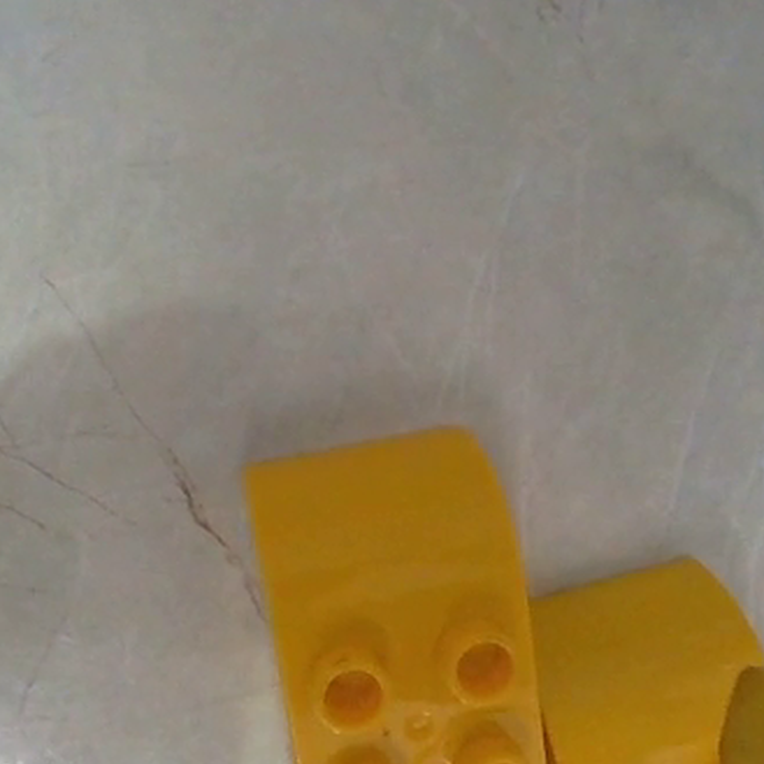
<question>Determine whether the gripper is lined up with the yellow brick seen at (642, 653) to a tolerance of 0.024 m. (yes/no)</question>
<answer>No.</answer>
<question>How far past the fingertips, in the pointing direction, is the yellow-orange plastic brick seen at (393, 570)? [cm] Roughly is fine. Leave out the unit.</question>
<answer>2</answer>
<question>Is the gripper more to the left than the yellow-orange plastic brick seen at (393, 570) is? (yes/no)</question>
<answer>Yes.</answer>
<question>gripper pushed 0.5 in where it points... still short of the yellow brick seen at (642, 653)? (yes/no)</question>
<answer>Yes.</answer>
